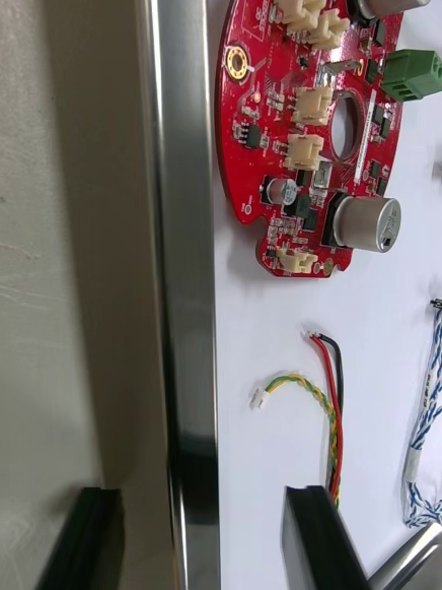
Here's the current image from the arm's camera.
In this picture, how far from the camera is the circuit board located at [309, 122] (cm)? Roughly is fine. 10
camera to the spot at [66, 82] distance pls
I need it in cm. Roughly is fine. 8
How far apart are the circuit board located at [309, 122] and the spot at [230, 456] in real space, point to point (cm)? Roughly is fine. 10
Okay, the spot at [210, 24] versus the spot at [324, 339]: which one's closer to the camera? spot at [210, 24]
